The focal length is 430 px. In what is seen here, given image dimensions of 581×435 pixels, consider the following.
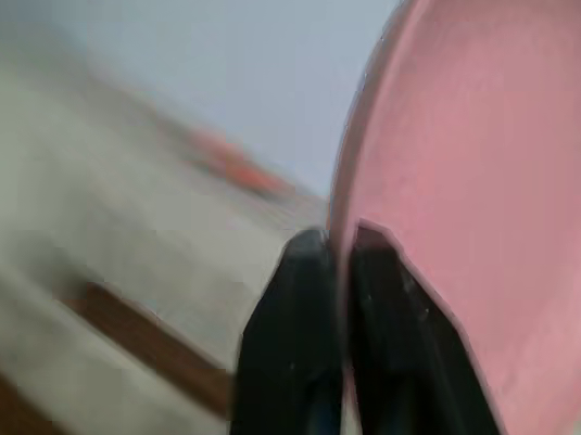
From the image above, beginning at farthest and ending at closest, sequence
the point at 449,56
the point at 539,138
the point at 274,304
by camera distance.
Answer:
the point at 539,138 → the point at 449,56 → the point at 274,304

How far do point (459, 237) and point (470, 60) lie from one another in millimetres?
51

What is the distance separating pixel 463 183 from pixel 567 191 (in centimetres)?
6.8

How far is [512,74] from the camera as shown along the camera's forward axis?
0.126 m

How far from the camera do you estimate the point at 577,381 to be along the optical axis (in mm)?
173

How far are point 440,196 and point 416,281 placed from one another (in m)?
0.055

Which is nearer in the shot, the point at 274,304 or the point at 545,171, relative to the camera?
the point at 274,304

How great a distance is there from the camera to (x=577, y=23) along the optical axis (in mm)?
134

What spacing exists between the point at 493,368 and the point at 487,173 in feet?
0.245

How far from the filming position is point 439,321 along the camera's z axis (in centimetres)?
6.7

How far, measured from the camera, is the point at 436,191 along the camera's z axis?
11.9 centimetres

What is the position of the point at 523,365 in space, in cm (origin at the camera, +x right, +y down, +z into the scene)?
(9.1, 5.8, 16.6)

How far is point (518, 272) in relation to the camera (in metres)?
0.157

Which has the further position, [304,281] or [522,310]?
[522,310]

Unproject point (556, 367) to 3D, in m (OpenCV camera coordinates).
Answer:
(0.108, 0.061, 0.172)

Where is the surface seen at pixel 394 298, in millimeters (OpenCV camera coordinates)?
(17, 13, 69)

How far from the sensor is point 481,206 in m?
0.132

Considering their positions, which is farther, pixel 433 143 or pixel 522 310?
pixel 522 310

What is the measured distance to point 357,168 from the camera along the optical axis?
7.6 centimetres

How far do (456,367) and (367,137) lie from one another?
0.040 m

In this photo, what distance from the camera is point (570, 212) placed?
0.168 m

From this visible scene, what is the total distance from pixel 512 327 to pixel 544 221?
1.63 inches

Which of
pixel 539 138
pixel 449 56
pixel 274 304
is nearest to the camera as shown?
pixel 274 304
